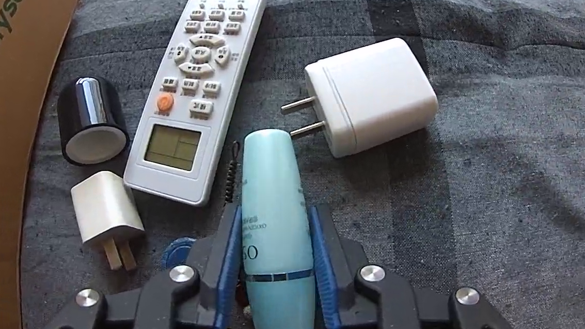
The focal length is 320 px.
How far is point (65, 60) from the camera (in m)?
0.192
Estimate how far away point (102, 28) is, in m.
0.197
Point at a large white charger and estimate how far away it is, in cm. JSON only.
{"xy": [371, 93], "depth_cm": 12.7}
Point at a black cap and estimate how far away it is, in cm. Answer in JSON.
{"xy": [91, 114], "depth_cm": 13.4}
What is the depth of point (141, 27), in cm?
19.2
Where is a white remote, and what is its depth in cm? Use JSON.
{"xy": [201, 83], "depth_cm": 15.0}
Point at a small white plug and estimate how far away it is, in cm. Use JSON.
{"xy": [107, 206], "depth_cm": 12.4}
